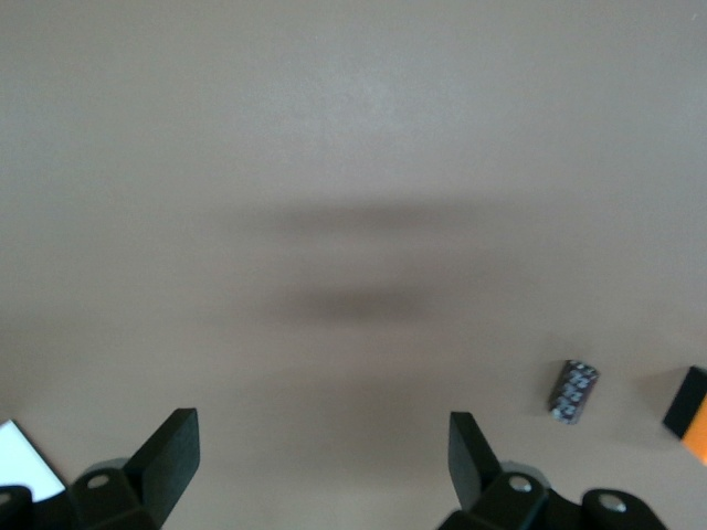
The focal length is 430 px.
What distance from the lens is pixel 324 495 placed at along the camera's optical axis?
1.676ft

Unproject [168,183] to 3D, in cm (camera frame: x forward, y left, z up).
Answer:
(42.1, 18.6, 8.2)

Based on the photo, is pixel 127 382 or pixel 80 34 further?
pixel 127 382

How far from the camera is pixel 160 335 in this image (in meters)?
0.463

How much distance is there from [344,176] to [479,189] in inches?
5.19

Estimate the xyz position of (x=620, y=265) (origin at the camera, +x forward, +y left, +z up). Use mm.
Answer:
(428, -267, 1)

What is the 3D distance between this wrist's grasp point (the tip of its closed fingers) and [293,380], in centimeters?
32.1

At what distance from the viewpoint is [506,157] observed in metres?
0.404

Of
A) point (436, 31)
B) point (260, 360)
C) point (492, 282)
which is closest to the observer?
point (436, 31)

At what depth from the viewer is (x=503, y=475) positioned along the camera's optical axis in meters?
0.110

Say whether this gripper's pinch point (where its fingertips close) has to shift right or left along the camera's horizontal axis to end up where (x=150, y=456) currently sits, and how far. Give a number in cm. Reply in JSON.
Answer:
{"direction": "left", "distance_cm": 4.6}

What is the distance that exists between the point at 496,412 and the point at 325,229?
0.914ft

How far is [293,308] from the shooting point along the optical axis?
1.477 feet

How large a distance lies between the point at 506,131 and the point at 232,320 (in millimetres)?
334

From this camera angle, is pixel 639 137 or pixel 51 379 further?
pixel 51 379

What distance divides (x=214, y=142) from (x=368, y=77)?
15.8cm

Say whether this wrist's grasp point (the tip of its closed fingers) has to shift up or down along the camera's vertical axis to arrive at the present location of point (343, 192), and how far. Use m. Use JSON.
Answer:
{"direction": "up", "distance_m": 0.132}

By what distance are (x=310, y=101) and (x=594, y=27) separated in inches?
10.25

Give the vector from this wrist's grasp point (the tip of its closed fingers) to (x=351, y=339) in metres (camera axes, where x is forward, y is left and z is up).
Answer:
(0.294, -0.006, -0.018)

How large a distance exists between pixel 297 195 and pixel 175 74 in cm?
15.8

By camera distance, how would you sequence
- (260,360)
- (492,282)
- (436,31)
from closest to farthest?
(436,31)
(492,282)
(260,360)

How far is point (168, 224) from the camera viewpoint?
0.431 metres

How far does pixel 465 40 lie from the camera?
0.380m

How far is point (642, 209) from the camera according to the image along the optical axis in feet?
1.355

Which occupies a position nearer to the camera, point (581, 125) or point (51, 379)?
point (581, 125)

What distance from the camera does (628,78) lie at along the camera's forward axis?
0.383m

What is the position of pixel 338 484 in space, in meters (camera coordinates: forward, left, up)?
(0.506, 0.021, -0.259)
